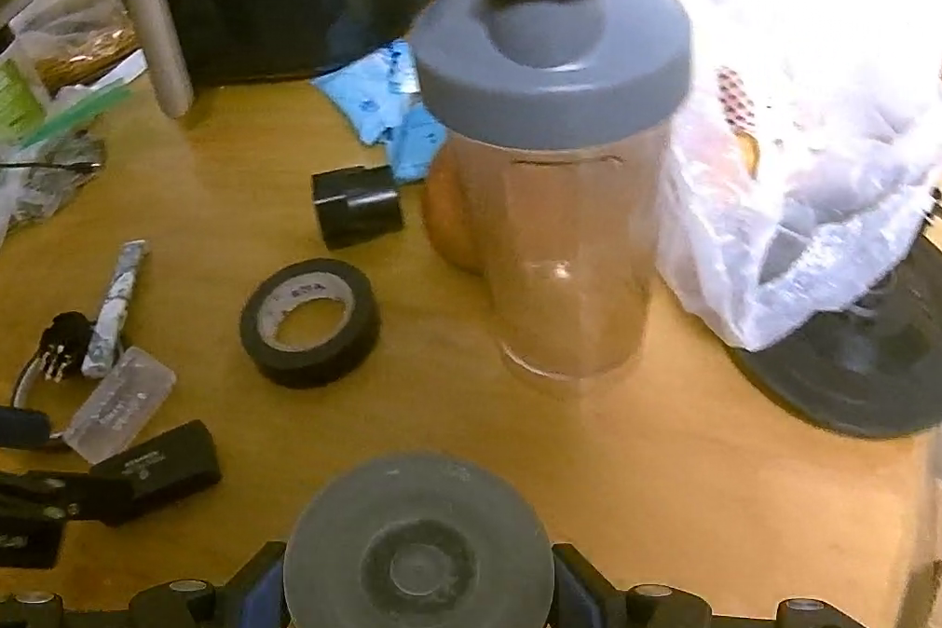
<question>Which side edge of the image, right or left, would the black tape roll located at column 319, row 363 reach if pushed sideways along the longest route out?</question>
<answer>right</answer>
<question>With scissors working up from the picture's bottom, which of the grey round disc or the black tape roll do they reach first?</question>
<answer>the grey round disc</answer>
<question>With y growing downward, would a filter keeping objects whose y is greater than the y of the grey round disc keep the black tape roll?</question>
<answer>no</answer>
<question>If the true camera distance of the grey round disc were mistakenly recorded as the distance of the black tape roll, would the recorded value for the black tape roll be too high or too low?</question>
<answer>too low</answer>
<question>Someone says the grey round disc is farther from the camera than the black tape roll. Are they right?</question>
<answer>no</answer>
